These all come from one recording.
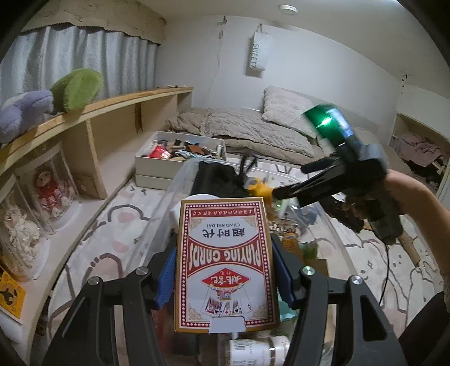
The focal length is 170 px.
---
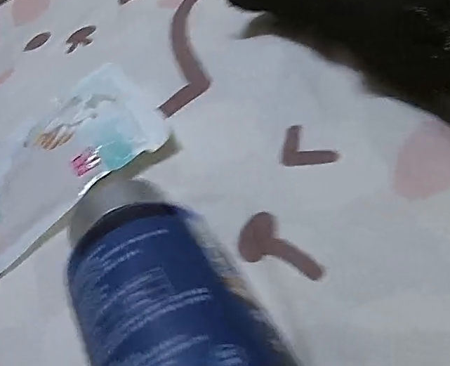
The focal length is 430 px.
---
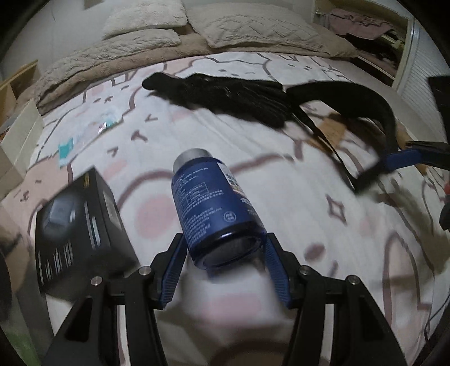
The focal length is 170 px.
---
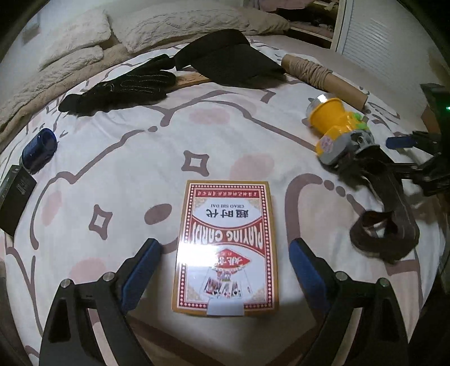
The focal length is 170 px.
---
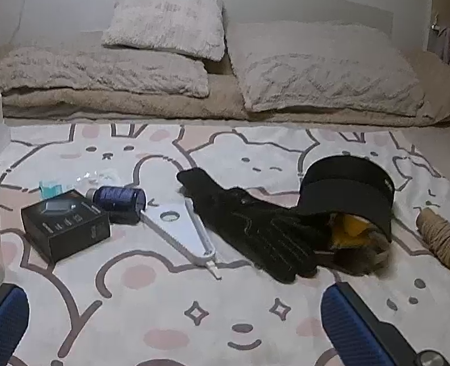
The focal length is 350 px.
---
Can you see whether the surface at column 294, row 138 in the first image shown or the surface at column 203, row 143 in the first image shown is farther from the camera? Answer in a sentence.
Between the surface at column 203, row 143 in the first image shown and the surface at column 294, row 138 in the first image shown, the one that lies farther from the camera is the surface at column 294, row 138 in the first image shown.
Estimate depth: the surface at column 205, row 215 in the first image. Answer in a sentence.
Measured from the camera, the surface at column 205, row 215 in the first image is 11.4 cm away.
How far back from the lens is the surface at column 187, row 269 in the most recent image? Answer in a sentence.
The z-distance from the camera to the surface at column 187, row 269 in the most recent image is 45.5 cm.
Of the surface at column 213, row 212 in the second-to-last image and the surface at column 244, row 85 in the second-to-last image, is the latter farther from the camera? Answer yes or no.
yes
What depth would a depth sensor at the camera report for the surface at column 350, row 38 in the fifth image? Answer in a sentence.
Relative to the camera, the surface at column 350, row 38 in the fifth image sits at a depth of 116.4 cm.
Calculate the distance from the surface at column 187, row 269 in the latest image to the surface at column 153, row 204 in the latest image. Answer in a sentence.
The 3D distance between the surface at column 187, row 269 in the latest image and the surface at column 153, row 204 in the latest image comes to 16.8 cm.
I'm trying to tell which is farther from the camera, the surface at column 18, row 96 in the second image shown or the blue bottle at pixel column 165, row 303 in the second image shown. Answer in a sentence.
Comparing the surface at column 18, row 96 in the second image shown with the blue bottle at pixel column 165, row 303 in the second image shown, the object at greater depth is the surface at column 18, row 96 in the second image shown.
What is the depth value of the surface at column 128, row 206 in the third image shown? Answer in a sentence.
The surface at column 128, row 206 in the third image shown has a depth from the camera of 16.1 cm.
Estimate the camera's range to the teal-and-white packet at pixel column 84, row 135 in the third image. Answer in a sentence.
The range from the camera to the teal-and-white packet at pixel column 84, row 135 in the third image is 23.8 cm.
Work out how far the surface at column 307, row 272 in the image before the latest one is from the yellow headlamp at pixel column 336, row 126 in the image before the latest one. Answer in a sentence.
Taking depth into account, the surface at column 307, row 272 in the image before the latest one and the yellow headlamp at pixel column 336, row 126 in the image before the latest one are 13.1 cm apart.
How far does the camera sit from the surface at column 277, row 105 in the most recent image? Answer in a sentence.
The distance between the lens and the surface at column 277, row 105 in the most recent image is 100.4 cm.
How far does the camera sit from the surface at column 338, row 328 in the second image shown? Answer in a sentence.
The range from the camera to the surface at column 338, row 328 in the second image shown is 12.3 cm.
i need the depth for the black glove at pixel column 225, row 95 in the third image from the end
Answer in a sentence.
From where the picture was taken, the black glove at pixel column 225, row 95 in the third image from the end is about 22.7 cm away.
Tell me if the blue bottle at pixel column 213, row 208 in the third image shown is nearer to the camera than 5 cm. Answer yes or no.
no
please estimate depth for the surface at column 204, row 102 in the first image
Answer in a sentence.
The distance between the lens and the surface at column 204, row 102 in the first image is 121.7 cm.
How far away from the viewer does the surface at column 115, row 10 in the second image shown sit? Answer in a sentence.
Along the camera's viewing axis, the surface at column 115, row 10 in the second image shown is 31.0 cm out.
